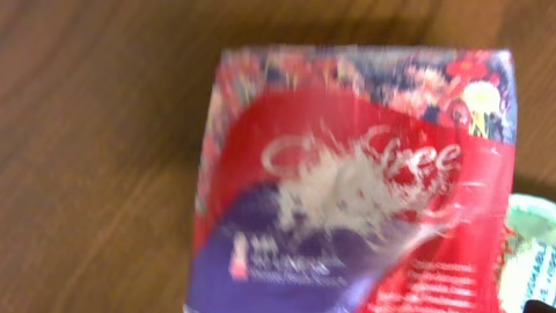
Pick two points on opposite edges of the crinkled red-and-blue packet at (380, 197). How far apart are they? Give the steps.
True size ≈ 12.4 cm
Edges: (198, 187), (506, 205)
Size in the image = √((506 - 198)² + (205 - 187)²) = 309 px
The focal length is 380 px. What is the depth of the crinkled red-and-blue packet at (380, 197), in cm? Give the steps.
Distance = focal length × true size / size in the image = 380 × 12.4 / 309 = 15.2 cm
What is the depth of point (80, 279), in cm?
20.9
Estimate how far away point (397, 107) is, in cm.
14.8
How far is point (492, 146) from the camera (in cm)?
14.6
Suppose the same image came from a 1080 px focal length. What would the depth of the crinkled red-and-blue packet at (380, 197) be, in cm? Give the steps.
Distance = focal length × true size / size in the image = 1080 × 12.4 / 309 = 43.3 cm
